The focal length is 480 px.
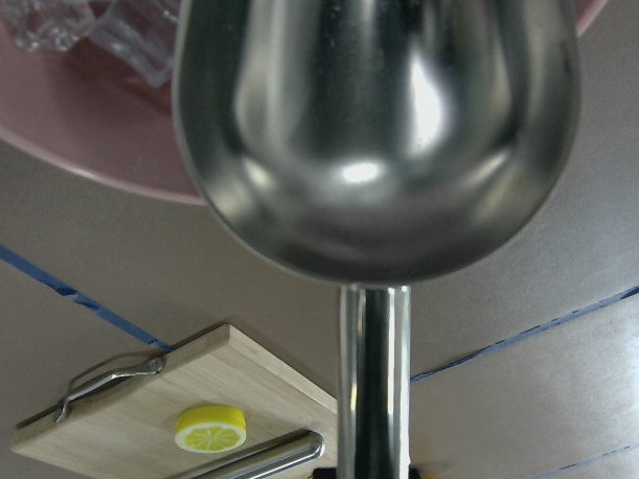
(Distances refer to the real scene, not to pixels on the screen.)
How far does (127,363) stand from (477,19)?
35.7 cm

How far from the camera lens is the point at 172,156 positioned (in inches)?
6.34

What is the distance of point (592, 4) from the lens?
0.413 feet

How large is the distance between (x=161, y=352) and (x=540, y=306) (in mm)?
304

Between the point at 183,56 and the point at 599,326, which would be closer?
the point at 183,56

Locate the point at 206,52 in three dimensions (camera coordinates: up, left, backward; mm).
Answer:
(45, 27, -116)

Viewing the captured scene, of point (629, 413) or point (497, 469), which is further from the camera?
point (497, 469)

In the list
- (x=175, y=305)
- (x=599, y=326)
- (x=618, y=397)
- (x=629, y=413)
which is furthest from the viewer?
(x=629, y=413)

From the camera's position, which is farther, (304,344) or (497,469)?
(497,469)

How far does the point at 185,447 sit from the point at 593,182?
37.7 cm

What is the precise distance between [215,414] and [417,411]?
215mm

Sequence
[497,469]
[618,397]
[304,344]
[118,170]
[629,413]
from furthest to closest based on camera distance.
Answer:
[497,469], [629,413], [618,397], [304,344], [118,170]

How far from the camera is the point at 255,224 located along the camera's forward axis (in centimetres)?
11.7

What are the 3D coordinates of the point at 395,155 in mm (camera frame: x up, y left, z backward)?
(20, -18, -116)

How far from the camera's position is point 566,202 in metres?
0.313

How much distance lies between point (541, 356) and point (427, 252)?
0.399 metres

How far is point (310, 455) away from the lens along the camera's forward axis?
0.452 m

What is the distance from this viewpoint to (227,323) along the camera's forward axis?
0.358 metres

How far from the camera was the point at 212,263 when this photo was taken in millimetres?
312

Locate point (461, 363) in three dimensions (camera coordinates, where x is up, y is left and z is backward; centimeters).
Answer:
(-11.4, -13.0, -44.2)

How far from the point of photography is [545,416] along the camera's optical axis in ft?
1.809

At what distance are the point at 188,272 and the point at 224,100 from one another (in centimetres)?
21.5

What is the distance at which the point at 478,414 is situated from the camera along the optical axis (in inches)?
20.63
